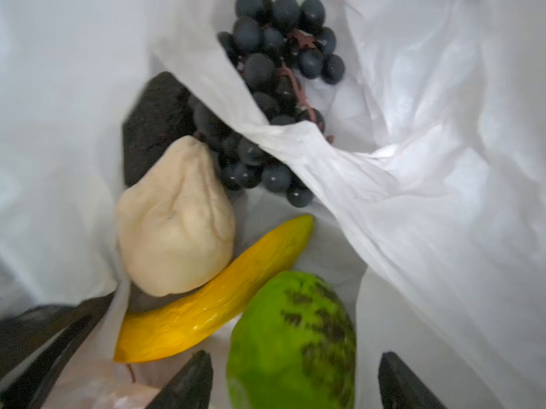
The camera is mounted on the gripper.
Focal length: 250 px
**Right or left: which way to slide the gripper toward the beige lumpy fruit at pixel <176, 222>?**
left

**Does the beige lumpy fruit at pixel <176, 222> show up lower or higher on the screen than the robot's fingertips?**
higher

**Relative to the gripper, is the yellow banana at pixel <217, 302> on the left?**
yes

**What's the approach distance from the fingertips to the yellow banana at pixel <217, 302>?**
~5.4cm

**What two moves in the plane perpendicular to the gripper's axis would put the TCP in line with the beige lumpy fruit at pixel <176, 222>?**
6.8cm left and 2.2cm up

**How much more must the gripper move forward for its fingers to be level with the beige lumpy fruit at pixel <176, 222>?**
~6.6cm

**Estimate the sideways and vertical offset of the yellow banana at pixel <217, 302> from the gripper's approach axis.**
4.7cm left and 2.4cm down

